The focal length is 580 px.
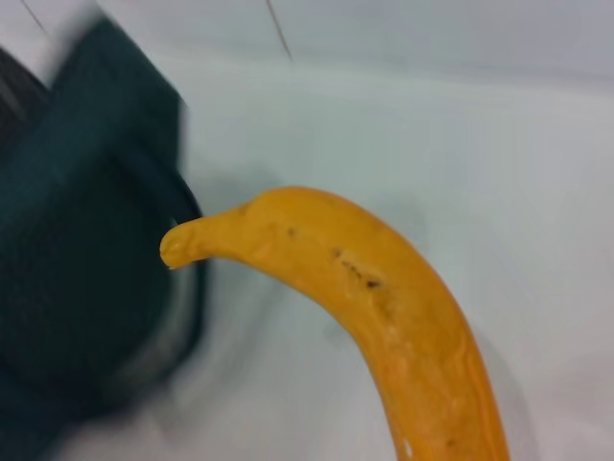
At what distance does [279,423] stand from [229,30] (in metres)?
0.348

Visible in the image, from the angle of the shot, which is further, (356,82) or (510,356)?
(356,82)

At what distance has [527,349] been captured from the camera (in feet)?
0.991

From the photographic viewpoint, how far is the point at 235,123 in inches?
18.54

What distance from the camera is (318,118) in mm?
435

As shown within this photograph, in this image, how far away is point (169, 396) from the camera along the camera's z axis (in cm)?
35.1

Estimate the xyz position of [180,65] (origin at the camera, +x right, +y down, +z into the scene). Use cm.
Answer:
(-12.2, -15.3, 53.8)

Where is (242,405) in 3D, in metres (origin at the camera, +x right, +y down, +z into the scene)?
(-0.041, 0.101, 0.339)

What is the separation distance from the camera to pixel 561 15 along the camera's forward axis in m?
0.357

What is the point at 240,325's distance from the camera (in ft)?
1.205

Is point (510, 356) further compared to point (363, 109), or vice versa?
point (363, 109)

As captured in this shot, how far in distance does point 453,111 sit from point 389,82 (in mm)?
58

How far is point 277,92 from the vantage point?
46.5 cm

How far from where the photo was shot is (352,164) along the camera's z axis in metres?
0.404

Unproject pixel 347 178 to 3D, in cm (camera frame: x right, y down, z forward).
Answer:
(2.4, -3.7, 39.9)

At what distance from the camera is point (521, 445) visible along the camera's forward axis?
0.905 feet

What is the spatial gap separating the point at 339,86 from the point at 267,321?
193mm

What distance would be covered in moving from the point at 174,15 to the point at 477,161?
12.87 inches

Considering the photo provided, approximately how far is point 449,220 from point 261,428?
0.547 ft

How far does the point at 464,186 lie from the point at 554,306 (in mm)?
101
